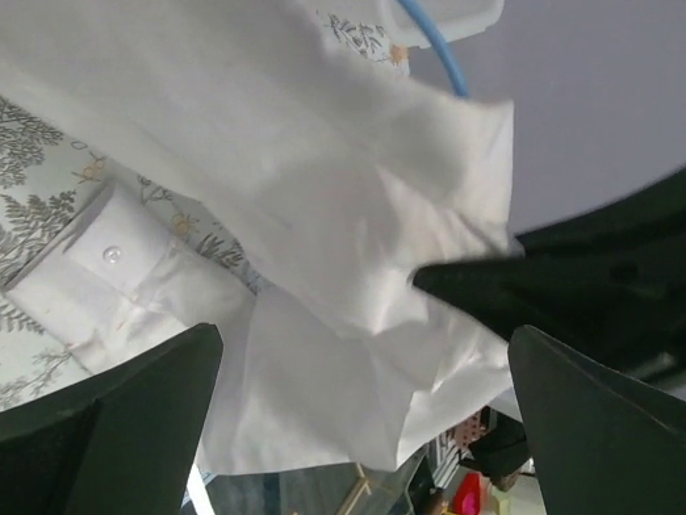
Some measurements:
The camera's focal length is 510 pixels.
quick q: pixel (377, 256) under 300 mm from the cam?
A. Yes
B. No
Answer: A
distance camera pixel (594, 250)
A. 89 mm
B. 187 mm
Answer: B
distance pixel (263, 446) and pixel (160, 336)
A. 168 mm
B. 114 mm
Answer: B
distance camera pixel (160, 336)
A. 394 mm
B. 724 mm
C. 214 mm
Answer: A
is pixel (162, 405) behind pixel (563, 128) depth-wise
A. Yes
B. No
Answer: B
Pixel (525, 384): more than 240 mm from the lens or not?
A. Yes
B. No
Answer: B
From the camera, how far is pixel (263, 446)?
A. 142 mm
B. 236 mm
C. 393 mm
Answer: C
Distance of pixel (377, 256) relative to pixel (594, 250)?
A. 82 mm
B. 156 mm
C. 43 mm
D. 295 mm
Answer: A
